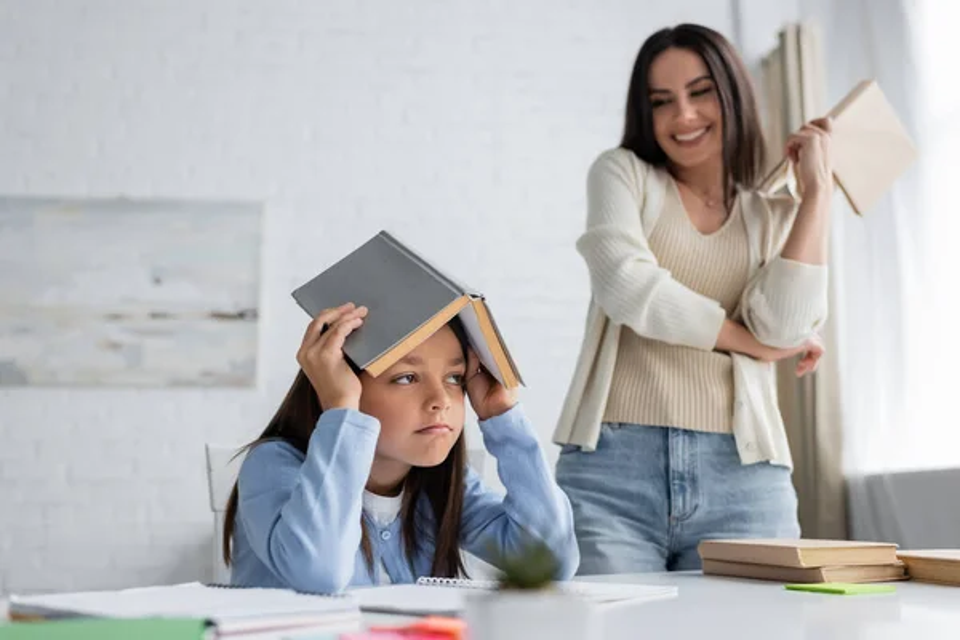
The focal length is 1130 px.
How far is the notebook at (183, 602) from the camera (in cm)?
84.1
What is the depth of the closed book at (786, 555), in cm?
133.8
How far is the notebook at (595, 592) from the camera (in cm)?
104.6
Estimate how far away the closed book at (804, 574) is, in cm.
133.8
